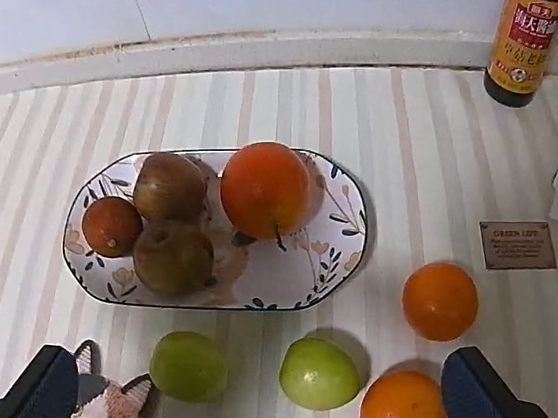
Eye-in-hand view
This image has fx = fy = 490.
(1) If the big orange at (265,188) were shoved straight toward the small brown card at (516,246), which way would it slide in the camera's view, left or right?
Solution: right
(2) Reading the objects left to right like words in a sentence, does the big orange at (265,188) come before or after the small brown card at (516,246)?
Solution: before
